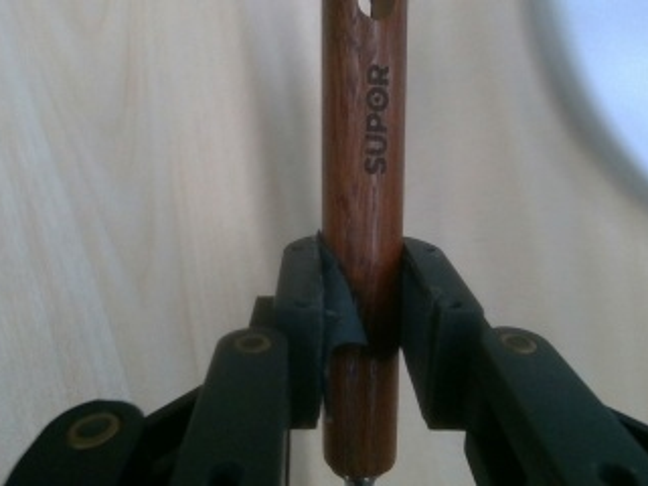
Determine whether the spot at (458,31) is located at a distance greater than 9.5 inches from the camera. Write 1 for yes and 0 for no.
0
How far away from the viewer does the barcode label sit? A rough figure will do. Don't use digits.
Not in view.
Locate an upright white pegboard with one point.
Can't see any upright white pegboard.
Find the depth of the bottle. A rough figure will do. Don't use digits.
Not found.
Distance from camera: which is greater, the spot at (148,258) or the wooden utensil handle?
The spot at (148,258).
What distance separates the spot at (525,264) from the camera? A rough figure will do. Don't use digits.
Six inches.
